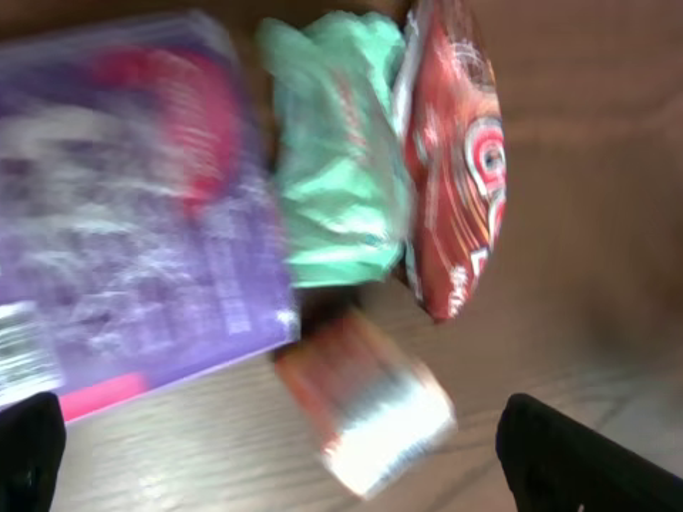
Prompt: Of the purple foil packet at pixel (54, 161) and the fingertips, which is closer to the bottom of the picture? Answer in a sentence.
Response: The fingertips are closer to the bottom edge than the purple foil packet at pixel (54, 161).

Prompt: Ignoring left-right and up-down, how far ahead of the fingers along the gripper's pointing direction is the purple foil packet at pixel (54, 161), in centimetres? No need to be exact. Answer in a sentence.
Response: That'd be 7 cm.

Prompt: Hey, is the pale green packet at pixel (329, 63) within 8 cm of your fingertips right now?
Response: No

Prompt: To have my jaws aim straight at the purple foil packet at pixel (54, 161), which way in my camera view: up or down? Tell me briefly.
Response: Direction: up.

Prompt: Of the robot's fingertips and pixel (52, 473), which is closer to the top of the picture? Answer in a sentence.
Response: The robot's fingertips are closer to the top edge than pixel (52, 473).

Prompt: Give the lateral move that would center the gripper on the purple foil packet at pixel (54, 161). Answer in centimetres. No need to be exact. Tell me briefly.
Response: 7 cm to the left, more or less.

